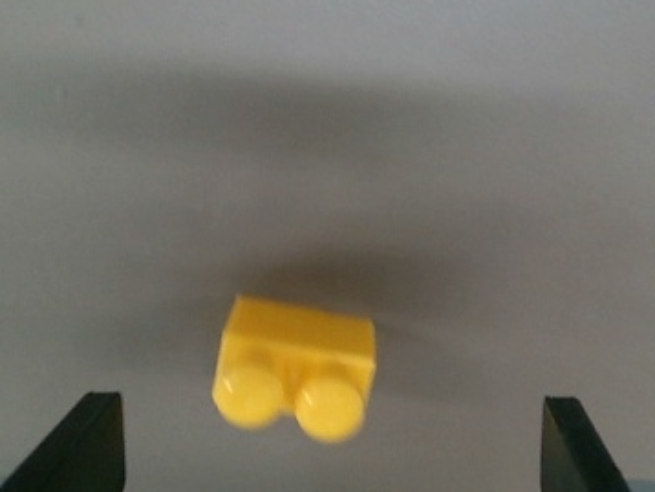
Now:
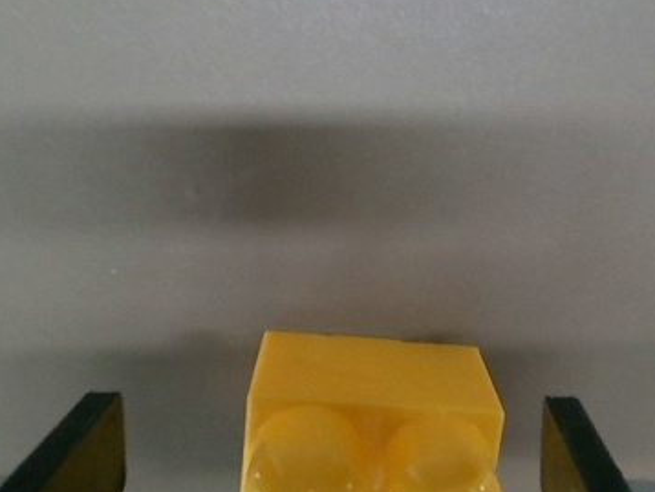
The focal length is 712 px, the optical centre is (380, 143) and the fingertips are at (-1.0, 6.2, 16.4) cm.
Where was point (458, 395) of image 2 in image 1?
[353, 349]
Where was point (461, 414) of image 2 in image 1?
[353, 360]
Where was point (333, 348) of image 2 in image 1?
[282, 314]
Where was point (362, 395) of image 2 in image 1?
[296, 345]
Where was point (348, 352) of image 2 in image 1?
[291, 318]
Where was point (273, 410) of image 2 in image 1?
[239, 347]
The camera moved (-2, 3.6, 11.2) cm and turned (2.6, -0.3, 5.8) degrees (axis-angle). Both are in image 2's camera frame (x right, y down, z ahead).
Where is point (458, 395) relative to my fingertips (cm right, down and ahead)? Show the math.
In image 1: (353, 349)
Lens distortion: small
With the camera's turn undone = (353, 349) rotated by (-2.6, 0.3, -5.8) degrees = (379, 386)
Shift in x = 379 - 458 = -79 px
Pixels from centre = 379 - 380 = -1 px
Depth = (focal length * move right - pixels from centre * move ahead) / shift = (712 * (-2) - (-1) * 11.2) / (-79) = (-1424 - (-11.2)) / (-79) = -1412.8 / (-79) = 17.9 cm
Right of the camera = (x - centre x) * depth / focal length = (458 - 380) * 17.9 / 712 = 2.0 cm
Down from the camera = (y - centre y) * depth / focal length = (395 - 143) * 17.9 / 712 = 6.3 cm
Offset = (right, down, depth) - fingertips = (2.0, 6.3, 17.9) - (-1.0, 6.2, 16.4) = (3.0, 0.1, 1.5) cm
Would the fingertips close on that exact spot? maybe
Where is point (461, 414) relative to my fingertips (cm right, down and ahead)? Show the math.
In image 1: (353, 360)
Lens distortion: small
With the camera's turn undone = (353, 360) rotated by (-2.6, 0.3, -5.8) degrees = (380, 397)
Shift in x = 380 - 461 = -81 px
Pixels from centre = 380 - 380 = 0 px
Depth = (focal length * move right - pixels from centre * move ahead) / shift = (712 * (-2) - 0 * 11.2) / (-81) = (-1424 - 0) / (-81) = -1424 / (-81) = 17.6 cm
Right of the camera = (x - centre x) * depth / focal length = (461 - 380) * 17.6 / 712 = 2.0 cm
Down from the camera = (y - centre y) * depth / focal length = (414 - 143) * 17.6 / 712 = 6.7 cm
Offset = (right, down, depth) - fingertips = (2.0, 6.7, 17.6) - (-1.0, 6.2, 16.4) = (3.0, 0.5, 1.2) cm
Would the fingertips close on that exact spot? maybe
